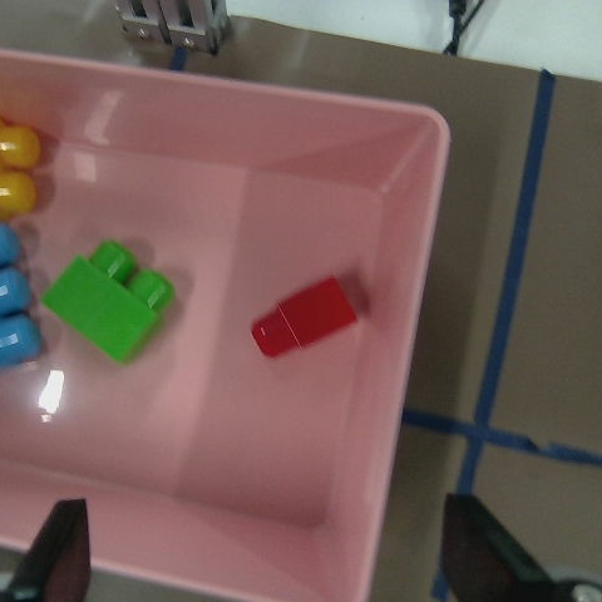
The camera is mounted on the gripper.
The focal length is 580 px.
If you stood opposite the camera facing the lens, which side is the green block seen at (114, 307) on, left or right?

right

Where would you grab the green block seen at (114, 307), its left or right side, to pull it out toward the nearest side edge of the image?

left

